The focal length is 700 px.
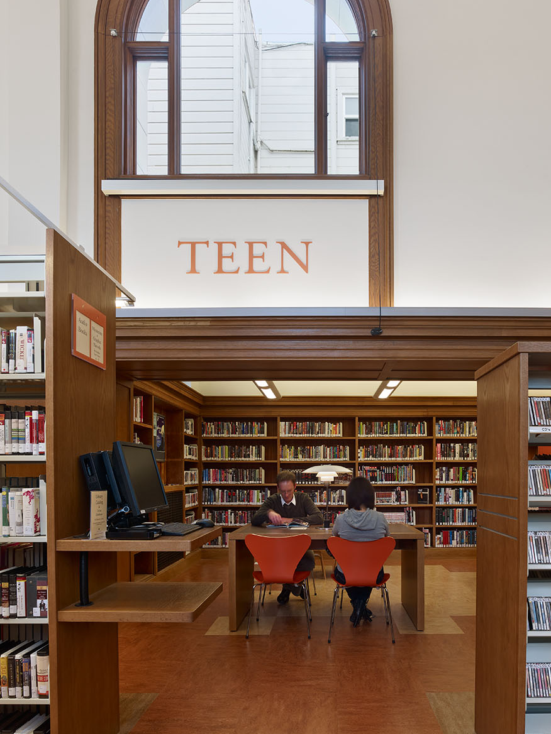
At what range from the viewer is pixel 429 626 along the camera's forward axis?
6211 millimetres

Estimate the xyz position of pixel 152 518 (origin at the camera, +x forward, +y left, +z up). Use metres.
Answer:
(8.15, 1.40, -1.74)

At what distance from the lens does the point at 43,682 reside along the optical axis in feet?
10.7

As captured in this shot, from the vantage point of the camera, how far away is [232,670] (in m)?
5.06

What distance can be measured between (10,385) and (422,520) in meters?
8.44

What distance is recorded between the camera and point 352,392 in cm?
1028

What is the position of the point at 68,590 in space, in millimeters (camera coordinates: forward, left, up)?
(3382, 972, -1054)

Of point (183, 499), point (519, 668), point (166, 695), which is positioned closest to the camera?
point (519, 668)

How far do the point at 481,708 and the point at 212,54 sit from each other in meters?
5.70

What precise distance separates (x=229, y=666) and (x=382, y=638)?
1404 millimetres

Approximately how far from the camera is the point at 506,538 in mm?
3367

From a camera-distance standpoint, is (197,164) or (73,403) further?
(197,164)

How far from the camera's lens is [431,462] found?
35.4ft

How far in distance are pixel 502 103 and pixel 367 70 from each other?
3.94ft

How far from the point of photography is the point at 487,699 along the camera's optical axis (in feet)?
11.9

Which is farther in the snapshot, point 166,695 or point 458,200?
point 458,200

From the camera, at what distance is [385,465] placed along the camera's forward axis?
1092 centimetres

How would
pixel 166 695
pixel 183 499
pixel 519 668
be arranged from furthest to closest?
pixel 183 499 > pixel 166 695 > pixel 519 668

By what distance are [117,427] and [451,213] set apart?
3978 mm

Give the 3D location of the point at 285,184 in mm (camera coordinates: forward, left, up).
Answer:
(6021, -92, 1572)

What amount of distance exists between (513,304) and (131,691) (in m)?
4.15

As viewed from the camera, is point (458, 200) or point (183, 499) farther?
point (183, 499)

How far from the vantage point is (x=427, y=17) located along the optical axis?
19.7 feet
